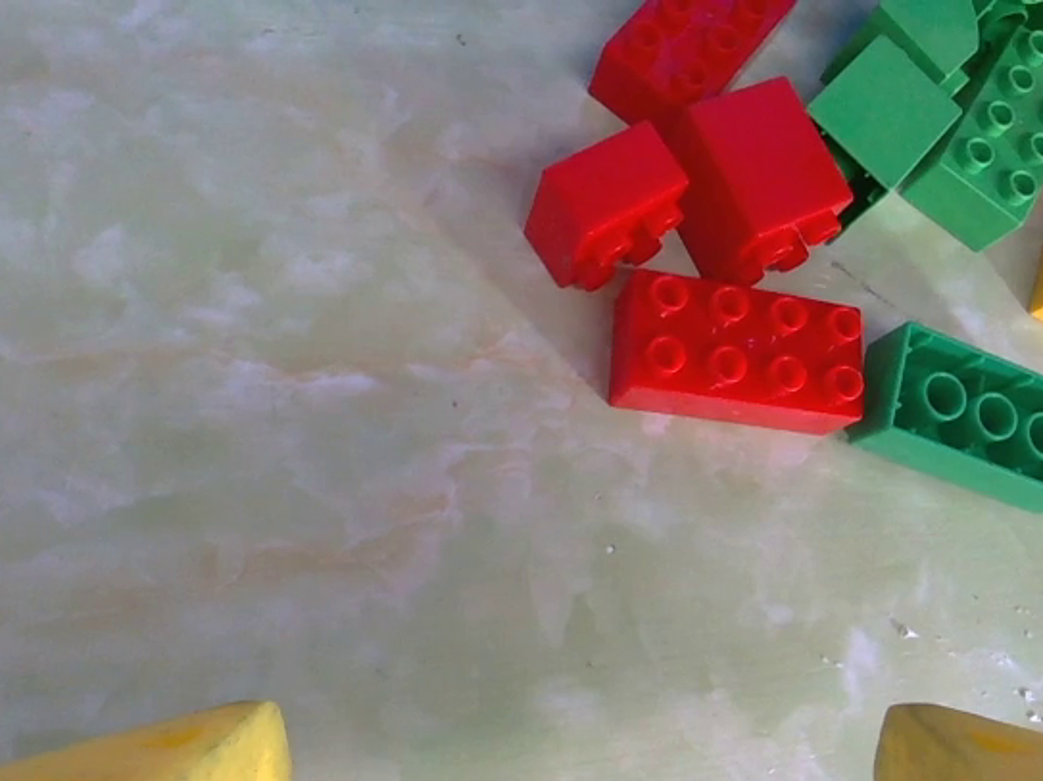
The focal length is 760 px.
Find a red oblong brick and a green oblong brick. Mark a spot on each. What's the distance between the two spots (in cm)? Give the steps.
Red oblong brick: at (736, 350), depth ≈ 18.5 cm
Green oblong brick: at (976, 411), depth ≈ 19.9 cm
Offset in the image plane ≈ 6.8 cm
Depth offset = 19.9 - 18.5 = 1.4 cm
Straight-line distance = √(offset in the image plane² + depth offset²) = √(6.8² + 1.4²) = 6.9 cm
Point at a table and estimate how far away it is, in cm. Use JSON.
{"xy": [248, 384], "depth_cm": 18.2}
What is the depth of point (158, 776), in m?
0.071
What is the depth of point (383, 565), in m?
0.181
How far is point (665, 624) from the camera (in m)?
0.193
